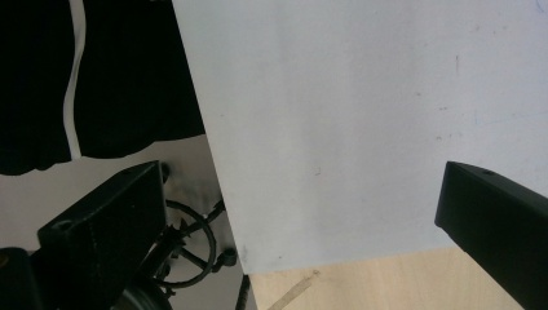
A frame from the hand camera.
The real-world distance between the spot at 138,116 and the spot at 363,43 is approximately 29 cm.
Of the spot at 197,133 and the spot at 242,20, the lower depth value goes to the spot at 242,20.
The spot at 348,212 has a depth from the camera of 28 cm.
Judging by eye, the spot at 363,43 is 25 cm from the camera.
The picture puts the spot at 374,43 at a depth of 25 cm.
